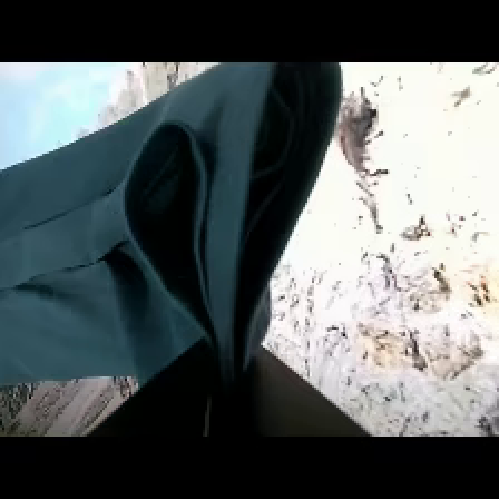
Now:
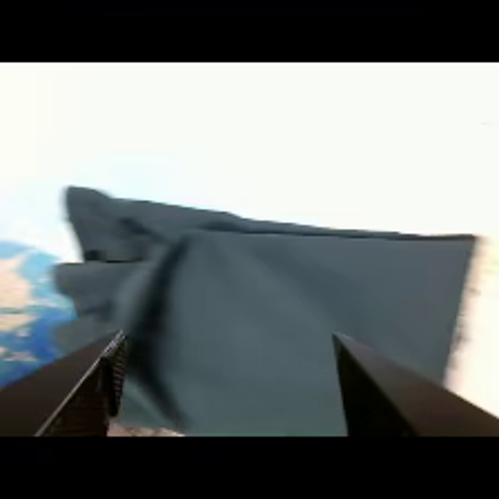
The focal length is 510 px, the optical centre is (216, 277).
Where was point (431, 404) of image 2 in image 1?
on the gripper
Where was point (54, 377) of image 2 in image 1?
on the gripper
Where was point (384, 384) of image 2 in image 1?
on the gripper
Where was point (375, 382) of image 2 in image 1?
on the gripper
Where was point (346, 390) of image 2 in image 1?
on the gripper
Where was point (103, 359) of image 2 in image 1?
on the gripper
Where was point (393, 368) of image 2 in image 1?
on the gripper
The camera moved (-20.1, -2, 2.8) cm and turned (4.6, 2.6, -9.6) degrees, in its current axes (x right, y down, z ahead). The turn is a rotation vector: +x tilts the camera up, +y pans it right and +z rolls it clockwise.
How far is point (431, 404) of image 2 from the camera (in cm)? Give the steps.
Match in image 1: it moves with the camera, so can't triangulate
Depth ≈ 13.2 cm
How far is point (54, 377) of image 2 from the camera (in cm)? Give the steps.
Match in image 1: it moves with the camera, so can't triangulate
Depth ≈ 15.9 cm
